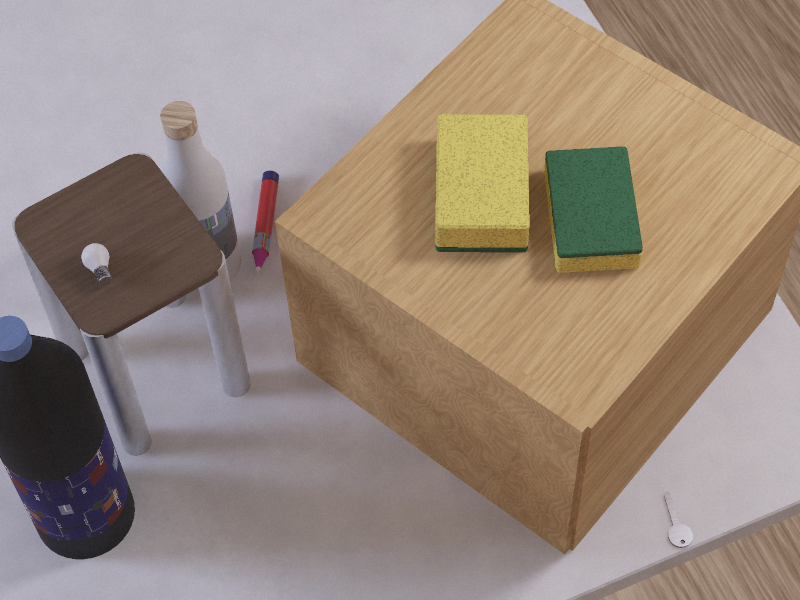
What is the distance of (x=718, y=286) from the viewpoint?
1342 mm

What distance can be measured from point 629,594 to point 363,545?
90.1 centimetres

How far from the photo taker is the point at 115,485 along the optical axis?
140.7 centimetres

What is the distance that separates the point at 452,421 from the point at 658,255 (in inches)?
8.86

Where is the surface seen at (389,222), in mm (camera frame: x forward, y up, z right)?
(1366, 63, -9)

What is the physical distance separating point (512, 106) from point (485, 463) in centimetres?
30.5

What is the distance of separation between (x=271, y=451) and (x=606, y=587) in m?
0.322

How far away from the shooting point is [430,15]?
178.5 centimetres

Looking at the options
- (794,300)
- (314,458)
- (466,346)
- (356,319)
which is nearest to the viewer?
(466,346)

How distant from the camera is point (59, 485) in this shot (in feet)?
4.394

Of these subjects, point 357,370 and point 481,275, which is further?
point 357,370

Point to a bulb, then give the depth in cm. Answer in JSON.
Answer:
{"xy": [97, 262], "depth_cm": 135.2}

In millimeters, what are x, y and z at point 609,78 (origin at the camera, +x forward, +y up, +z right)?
(1440, 191, 180)

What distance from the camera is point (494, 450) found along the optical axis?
139.6cm

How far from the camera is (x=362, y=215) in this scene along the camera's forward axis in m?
1.370

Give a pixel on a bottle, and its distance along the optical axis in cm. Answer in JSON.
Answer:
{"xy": [59, 446], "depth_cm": 129.2}

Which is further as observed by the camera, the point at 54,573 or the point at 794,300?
the point at 794,300

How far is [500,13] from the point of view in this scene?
4.864ft

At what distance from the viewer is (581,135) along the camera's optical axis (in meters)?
1.408
